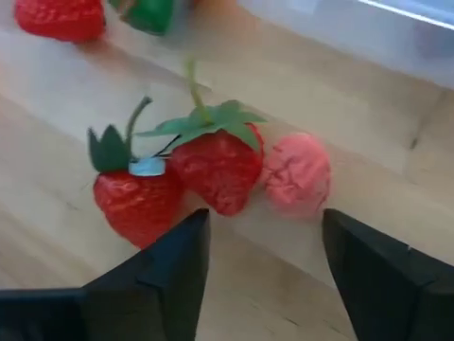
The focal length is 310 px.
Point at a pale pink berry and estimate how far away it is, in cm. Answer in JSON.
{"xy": [297, 175], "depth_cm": 10.1}
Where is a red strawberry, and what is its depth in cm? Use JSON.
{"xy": [219, 168], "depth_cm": 10.0}
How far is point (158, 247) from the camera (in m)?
0.073
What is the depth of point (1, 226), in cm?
14.3
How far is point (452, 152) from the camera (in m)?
0.104
